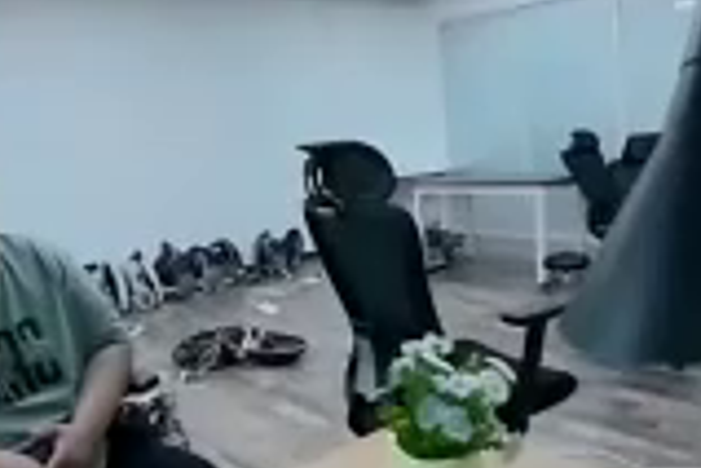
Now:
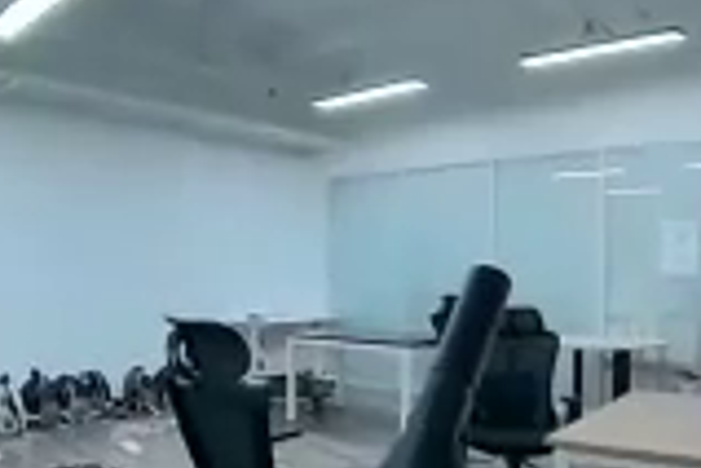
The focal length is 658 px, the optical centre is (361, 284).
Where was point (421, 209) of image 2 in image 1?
[539, 47]
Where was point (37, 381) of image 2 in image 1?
[169, 255]
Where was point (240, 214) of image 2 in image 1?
[350, 66]
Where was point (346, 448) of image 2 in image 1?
[483, 294]
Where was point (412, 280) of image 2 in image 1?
[536, 121]
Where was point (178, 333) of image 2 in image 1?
[315, 160]
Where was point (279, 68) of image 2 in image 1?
out of view
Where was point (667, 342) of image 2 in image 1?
out of view
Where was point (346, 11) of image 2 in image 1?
out of view
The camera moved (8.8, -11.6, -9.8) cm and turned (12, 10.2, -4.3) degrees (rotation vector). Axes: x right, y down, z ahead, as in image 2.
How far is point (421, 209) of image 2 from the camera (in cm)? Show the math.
Same point in image 1: (539, 47)
Lens distortion: too large to triangulate
Depth by eye ≈ 621.0 cm
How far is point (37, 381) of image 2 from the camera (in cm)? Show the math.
Same point in image 1: (169, 255)
Lens distortion: too large to triangulate
Depth by eye ≈ 505.9 cm
